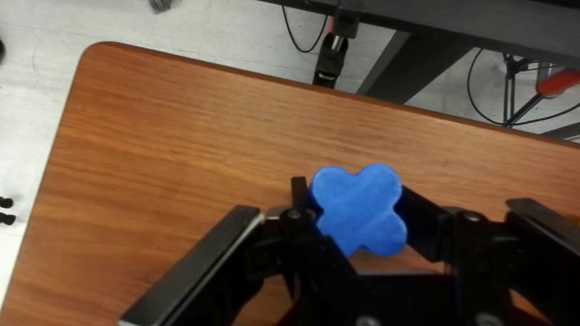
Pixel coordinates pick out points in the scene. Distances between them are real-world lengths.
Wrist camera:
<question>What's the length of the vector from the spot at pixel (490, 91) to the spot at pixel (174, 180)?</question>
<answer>1006 mm.</answer>
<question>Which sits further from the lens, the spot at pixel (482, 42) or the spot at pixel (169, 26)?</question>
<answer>The spot at pixel (169, 26).</answer>
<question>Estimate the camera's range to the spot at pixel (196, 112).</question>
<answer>199 mm.</answer>
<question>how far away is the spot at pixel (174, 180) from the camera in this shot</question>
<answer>196 mm.</answer>
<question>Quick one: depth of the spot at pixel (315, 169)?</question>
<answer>194 mm.</answer>
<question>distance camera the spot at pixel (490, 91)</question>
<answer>944 mm.</answer>
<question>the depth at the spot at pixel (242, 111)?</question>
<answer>198 mm.</answer>
